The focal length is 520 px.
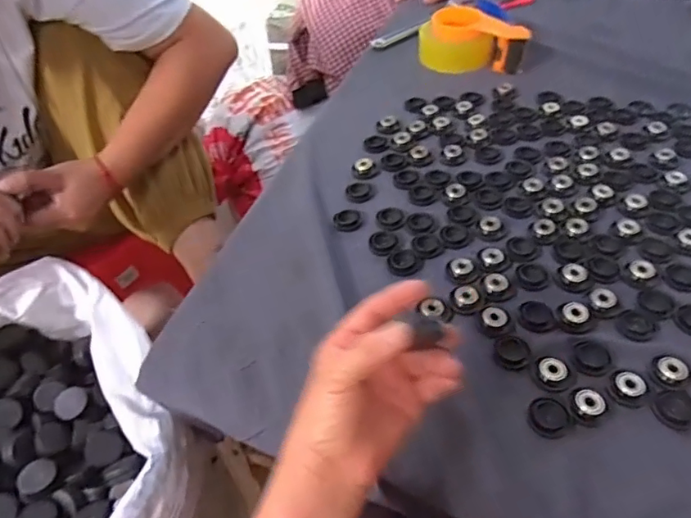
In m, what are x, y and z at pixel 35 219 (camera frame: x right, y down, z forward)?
(-0.325, -0.042, 0.541)

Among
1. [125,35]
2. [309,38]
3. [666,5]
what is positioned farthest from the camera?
[309,38]

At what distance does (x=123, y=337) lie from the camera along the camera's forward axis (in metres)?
0.516

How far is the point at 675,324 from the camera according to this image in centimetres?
46.1

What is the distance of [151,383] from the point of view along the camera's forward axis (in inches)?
18.67

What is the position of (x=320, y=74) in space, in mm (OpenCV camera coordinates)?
(-52, -382, 1069)

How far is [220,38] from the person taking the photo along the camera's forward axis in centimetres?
64.8

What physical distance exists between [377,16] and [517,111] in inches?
19.32

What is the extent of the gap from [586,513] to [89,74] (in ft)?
2.141

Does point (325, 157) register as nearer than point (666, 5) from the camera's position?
Yes

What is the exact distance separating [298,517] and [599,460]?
23.9 cm

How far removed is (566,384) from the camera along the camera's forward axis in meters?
0.433

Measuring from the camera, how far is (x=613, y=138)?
659mm

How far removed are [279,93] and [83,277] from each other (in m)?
0.655

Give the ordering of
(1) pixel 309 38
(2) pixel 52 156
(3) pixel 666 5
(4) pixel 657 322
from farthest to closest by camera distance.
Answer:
(1) pixel 309 38 → (3) pixel 666 5 → (2) pixel 52 156 → (4) pixel 657 322

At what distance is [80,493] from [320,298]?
29.4cm

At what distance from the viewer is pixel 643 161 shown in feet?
2.042

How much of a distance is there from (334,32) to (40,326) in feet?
2.579

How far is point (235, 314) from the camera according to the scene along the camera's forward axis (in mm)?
506

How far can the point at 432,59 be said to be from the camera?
82.0 centimetres

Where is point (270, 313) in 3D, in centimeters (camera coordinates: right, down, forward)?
(-7.3, 5.3, 50.3)

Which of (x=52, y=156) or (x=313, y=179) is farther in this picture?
(x=52, y=156)

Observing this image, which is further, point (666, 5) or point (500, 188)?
point (666, 5)
